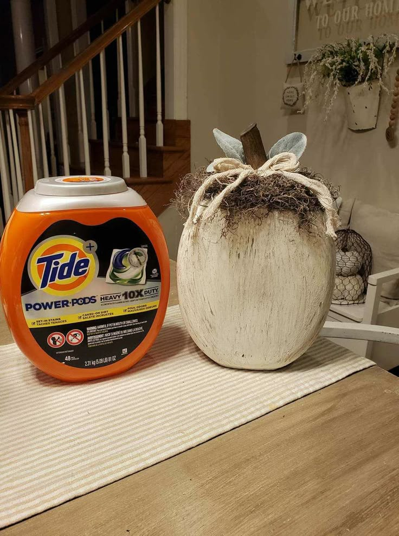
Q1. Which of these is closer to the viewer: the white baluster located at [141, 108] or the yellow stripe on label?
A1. the yellow stripe on label

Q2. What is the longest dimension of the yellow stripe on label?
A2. 17.1 cm

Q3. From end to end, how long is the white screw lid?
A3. 11.5 cm

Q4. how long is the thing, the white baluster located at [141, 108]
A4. 75.6 cm

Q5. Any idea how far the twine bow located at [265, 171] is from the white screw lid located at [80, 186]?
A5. 23.5 cm

